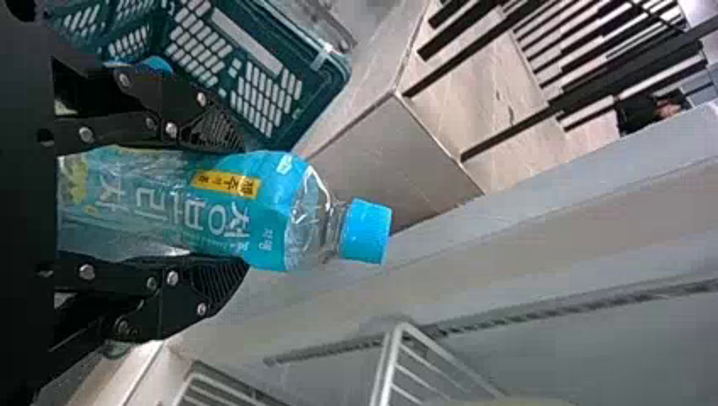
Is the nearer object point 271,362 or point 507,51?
point 271,362

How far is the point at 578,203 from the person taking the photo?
199 mm

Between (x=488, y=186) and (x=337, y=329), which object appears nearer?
(x=337, y=329)

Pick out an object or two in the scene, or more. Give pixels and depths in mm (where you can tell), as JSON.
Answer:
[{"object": "blue bottle", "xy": [192, 203], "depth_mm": 187}, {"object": "teal basket", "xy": [325, 85]}]

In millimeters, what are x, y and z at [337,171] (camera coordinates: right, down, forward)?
(-93, -103, 1275)

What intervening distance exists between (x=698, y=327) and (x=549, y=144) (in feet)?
6.831

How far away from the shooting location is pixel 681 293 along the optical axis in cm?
22.3

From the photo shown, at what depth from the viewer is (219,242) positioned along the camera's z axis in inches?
7.43

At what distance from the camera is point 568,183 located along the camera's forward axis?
0.692ft

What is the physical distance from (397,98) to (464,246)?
85.1 cm

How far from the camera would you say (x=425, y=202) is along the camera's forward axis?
128.2 centimetres

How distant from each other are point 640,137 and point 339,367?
1.337 feet

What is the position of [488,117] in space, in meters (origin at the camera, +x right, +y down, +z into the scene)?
(0.519, -0.352, 1.540)

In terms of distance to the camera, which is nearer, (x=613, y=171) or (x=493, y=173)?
(x=613, y=171)

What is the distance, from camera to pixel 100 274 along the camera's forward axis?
11.4cm

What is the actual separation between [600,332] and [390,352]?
0.160 m

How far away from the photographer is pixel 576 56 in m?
3.299

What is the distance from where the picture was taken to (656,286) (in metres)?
0.225
